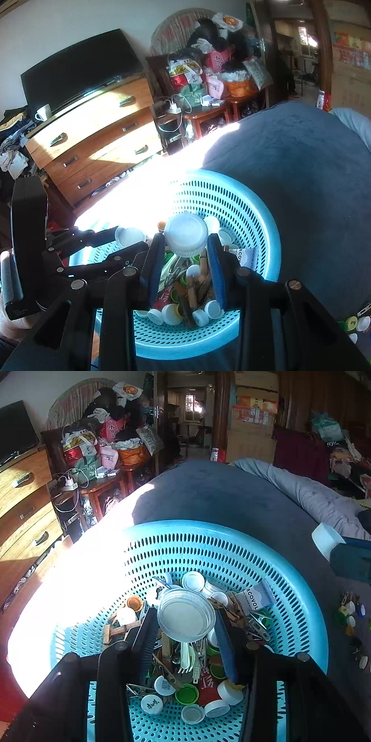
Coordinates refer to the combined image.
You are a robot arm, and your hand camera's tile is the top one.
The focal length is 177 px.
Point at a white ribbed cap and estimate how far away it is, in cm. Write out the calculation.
Location: (186, 234)
Edge pixels: (180, 213), (193, 256)
Apparent size = √((193 − 180)² + (256 − 213)²) = 45 px
Actual size ≈ 3.4 cm
Distance = focal length × actual size ÷ apparent size = 177 × 3.4 ÷ 45 = 13.4 cm
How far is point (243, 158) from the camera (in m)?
0.559
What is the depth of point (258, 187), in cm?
45.6
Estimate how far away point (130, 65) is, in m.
1.003
